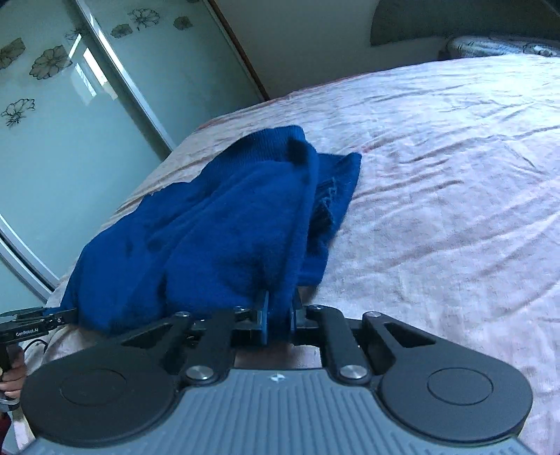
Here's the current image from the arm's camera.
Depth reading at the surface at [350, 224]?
Approx. 19.3 centimeters.
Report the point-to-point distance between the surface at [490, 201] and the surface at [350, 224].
Approx. 11.2 centimeters.
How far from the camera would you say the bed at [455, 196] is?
Approx. 16.0 centimeters.
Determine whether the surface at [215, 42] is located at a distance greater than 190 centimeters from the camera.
No.
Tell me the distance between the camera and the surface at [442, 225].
Approx. 15.0 centimeters.
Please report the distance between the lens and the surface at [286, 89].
Approx. 144.2 centimeters.
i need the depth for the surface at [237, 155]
Approx. 32.8 centimeters.
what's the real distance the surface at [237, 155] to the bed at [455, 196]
Approx. 26.0 centimeters.
